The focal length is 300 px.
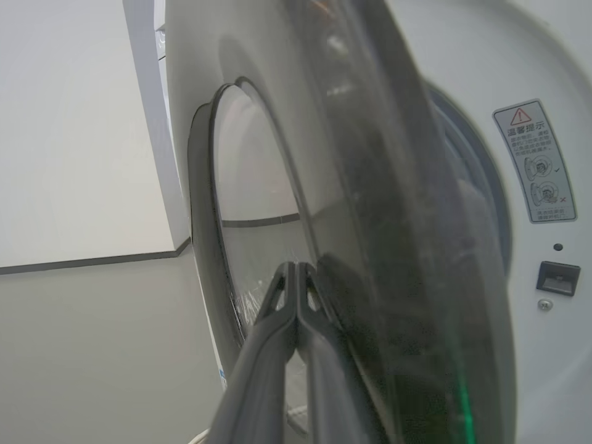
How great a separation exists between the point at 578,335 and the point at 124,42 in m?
1.86

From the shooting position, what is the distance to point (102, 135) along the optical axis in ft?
4.68

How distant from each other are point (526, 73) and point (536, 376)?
0.20 meters

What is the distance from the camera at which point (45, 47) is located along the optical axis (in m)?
1.22

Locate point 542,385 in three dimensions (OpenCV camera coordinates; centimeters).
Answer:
(17.4, 11.5, 20.9)

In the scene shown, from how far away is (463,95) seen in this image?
0.649ft

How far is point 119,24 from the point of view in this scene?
1.40 m

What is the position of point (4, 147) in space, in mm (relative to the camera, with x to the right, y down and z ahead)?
(-1337, -341, 1291)

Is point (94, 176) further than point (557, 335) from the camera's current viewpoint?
Yes

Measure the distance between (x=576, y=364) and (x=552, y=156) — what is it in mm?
135

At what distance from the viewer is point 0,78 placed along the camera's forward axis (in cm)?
119.2

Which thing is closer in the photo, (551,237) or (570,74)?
(570,74)

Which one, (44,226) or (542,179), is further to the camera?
(44,226)

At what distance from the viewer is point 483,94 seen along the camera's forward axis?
190mm

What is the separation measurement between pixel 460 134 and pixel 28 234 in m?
1.86

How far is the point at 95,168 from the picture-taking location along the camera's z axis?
4.571ft

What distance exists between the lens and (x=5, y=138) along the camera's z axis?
1.28 metres

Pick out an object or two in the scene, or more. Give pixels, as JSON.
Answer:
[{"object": "washing machine door", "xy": [386, 234]}]
